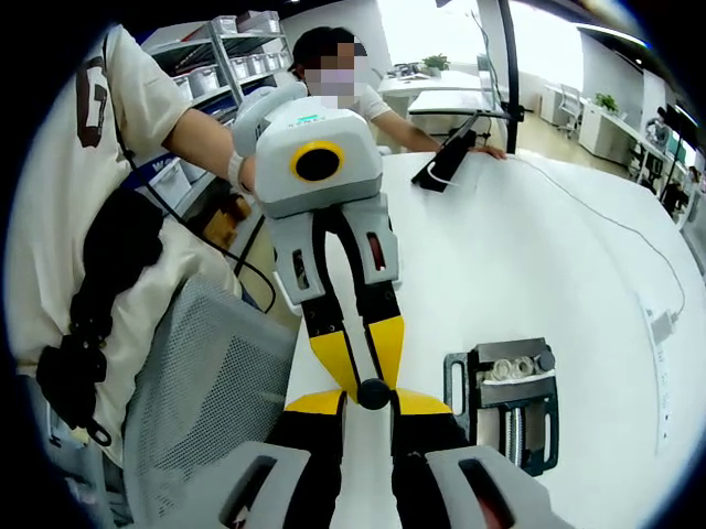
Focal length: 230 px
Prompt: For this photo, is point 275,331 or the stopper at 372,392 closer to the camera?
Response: the stopper at 372,392

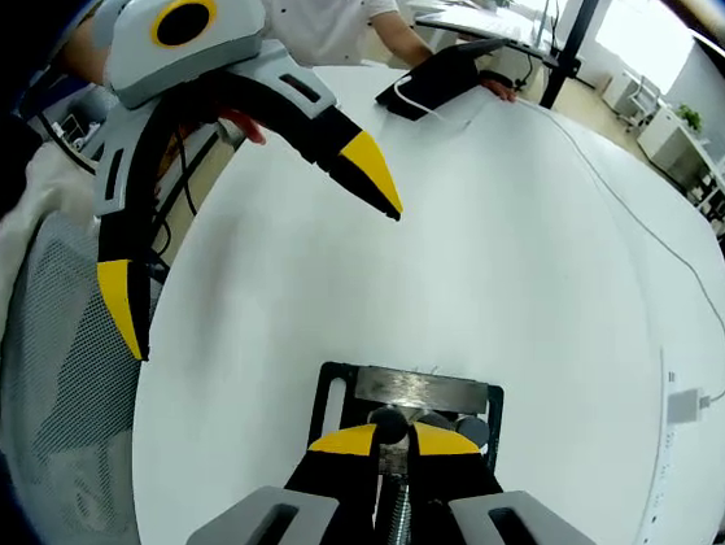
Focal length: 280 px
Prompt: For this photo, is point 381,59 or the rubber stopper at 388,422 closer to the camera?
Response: the rubber stopper at 388,422

